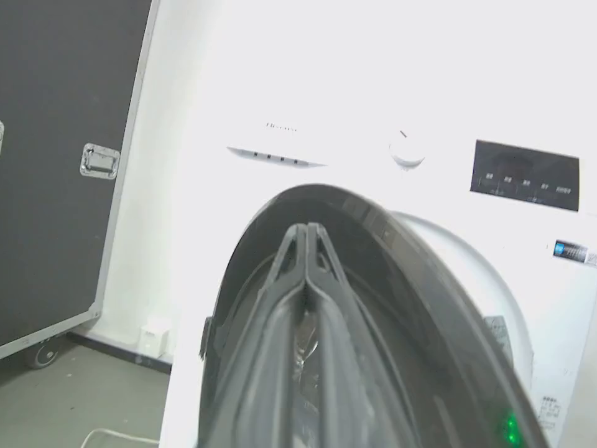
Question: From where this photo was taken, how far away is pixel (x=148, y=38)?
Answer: 1056 millimeters

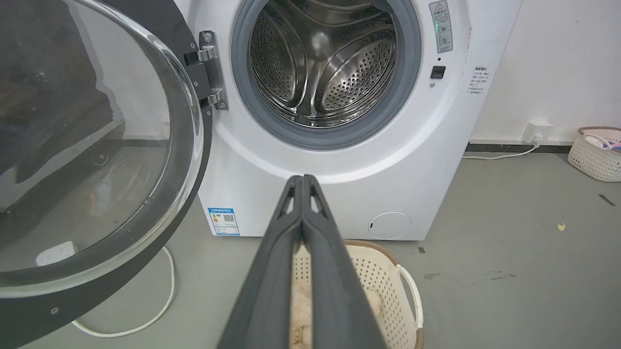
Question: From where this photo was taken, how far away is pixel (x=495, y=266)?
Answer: 620 millimeters

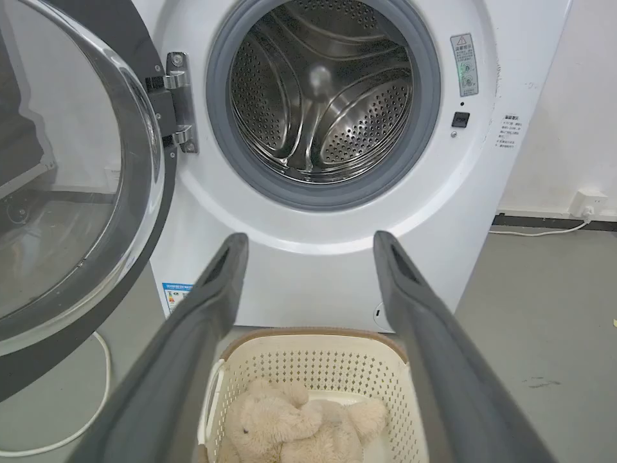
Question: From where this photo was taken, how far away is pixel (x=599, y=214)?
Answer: 1071 millimeters

